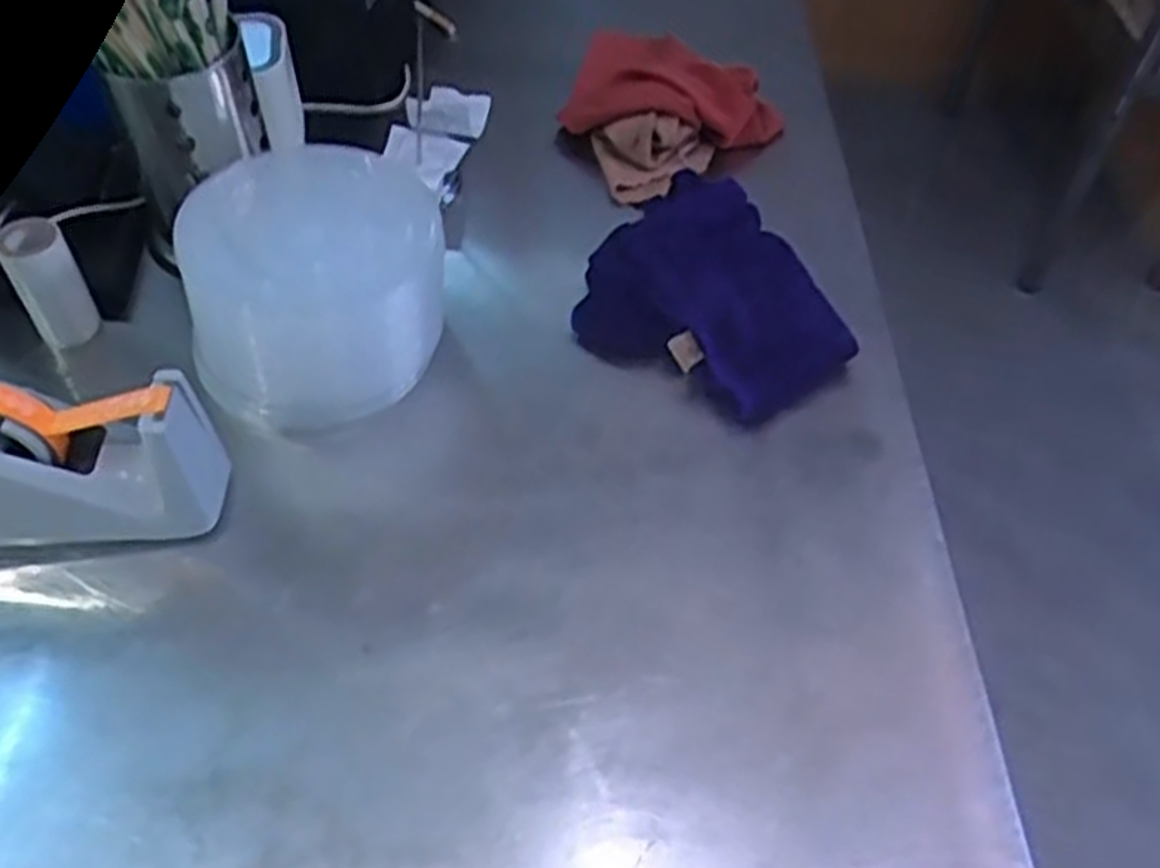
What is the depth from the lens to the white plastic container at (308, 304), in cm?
68.2
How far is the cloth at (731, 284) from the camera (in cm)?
74.4
